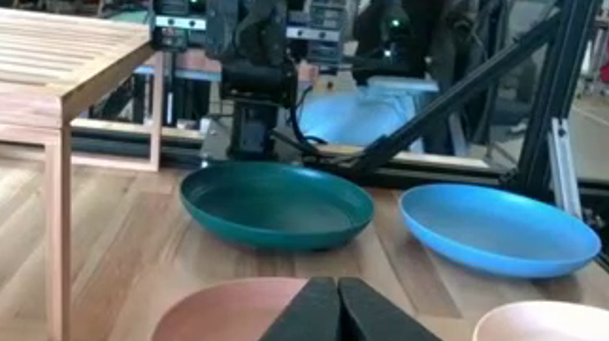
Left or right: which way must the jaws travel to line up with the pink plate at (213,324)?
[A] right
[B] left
B
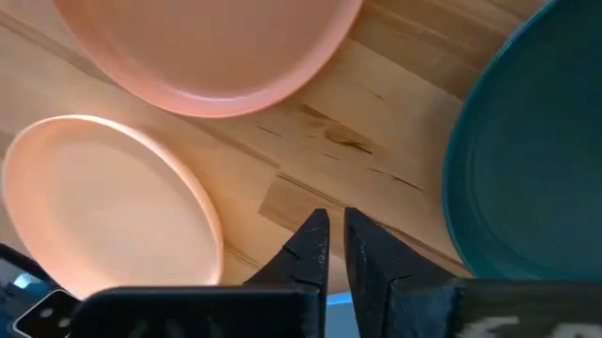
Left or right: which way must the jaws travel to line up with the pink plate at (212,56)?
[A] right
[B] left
B
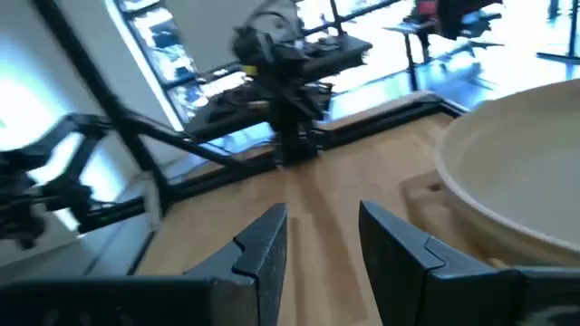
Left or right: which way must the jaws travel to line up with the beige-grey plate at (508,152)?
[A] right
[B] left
A
